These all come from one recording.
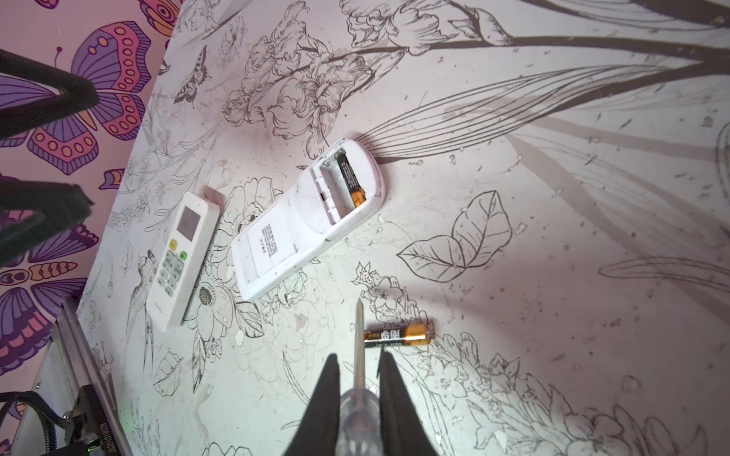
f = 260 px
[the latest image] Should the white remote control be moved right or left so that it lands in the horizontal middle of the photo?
Right.
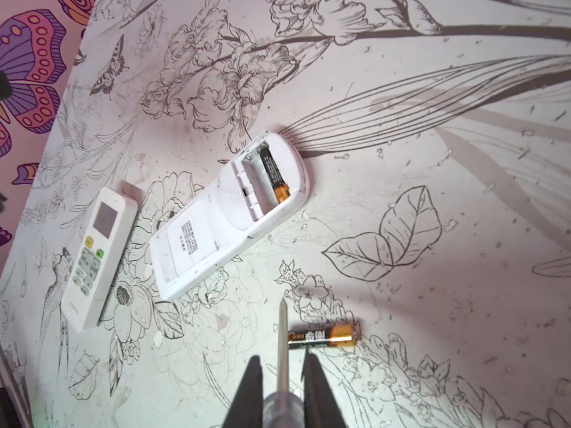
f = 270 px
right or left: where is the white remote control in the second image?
Left.
